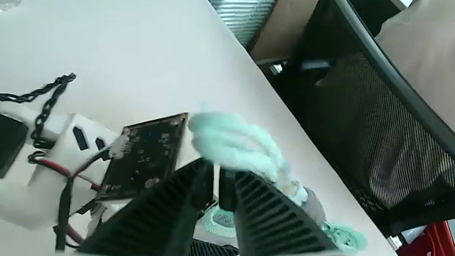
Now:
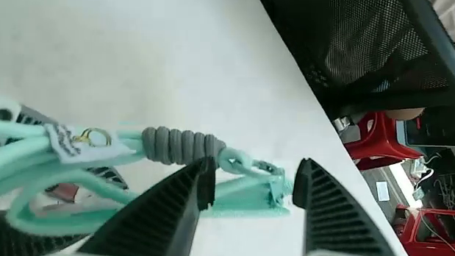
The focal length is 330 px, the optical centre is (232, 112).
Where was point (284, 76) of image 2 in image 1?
[328, 183]
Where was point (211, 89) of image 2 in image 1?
hidden
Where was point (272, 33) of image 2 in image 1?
[312, 148]
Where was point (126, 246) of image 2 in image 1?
on the gripper
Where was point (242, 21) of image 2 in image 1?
[287, 139]
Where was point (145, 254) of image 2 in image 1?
on the gripper
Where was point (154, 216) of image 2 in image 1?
on the gripper
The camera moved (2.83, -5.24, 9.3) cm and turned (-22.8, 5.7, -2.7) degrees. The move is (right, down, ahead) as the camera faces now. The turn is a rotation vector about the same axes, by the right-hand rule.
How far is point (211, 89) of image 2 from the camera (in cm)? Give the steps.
Match in image 1: hidden, so can't triangulate
Estimated depth ≈ 41.4 cm
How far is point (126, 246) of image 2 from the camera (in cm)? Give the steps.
Match in image 1: it moves with the camera, so can't triangulate
Estimated depth ≈ 8.8 cm
